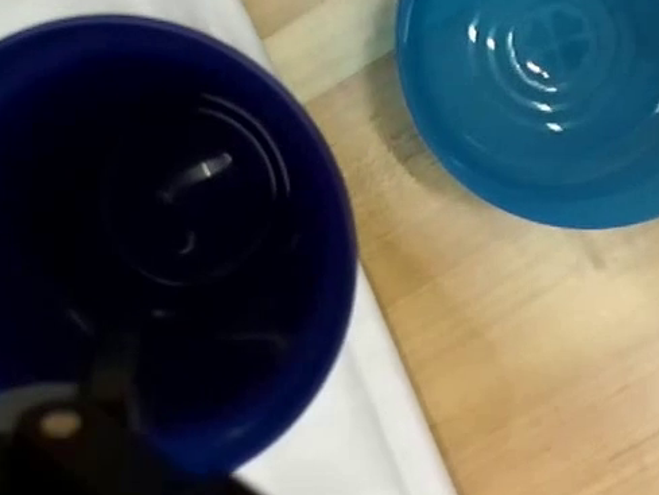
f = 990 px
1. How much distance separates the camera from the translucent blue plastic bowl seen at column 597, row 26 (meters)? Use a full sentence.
The distance between the lens and the translucent blue plastic bowl seen at column 597, row 26 is 0.350 meters.
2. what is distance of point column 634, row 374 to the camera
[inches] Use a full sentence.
From the lens, point column 634, row 374 is about 14.4 inches away.
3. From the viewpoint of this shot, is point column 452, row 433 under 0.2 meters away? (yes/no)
no
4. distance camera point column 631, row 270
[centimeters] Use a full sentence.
The camera sees point column 631, row 270 at a depth of 36.3 centimeters.
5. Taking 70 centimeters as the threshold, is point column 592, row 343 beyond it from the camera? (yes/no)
no
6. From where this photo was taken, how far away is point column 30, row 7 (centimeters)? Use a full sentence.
Along the camera's viewing axis, point column 30, row 7 is 33.9 centimeters out.
